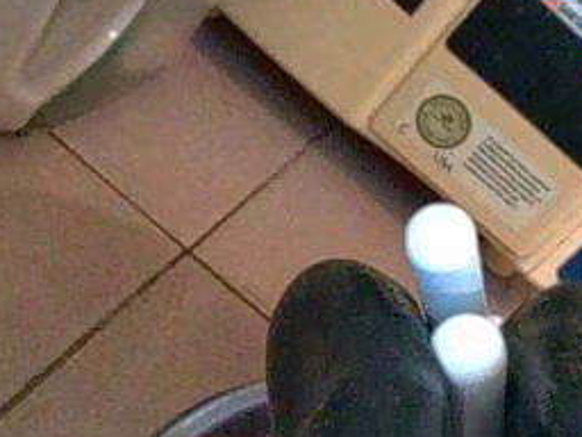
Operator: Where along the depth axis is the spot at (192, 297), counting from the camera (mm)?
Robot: 244 millimeters.
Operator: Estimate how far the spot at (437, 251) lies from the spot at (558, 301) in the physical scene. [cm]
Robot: 1.6 centimeters.
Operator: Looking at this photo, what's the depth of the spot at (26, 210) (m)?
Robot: 0.231 meters.
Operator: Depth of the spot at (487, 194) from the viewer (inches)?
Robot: 12.9 inches.
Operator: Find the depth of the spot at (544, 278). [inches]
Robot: 13.1 inches.
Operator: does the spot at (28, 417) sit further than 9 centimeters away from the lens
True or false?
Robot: True.
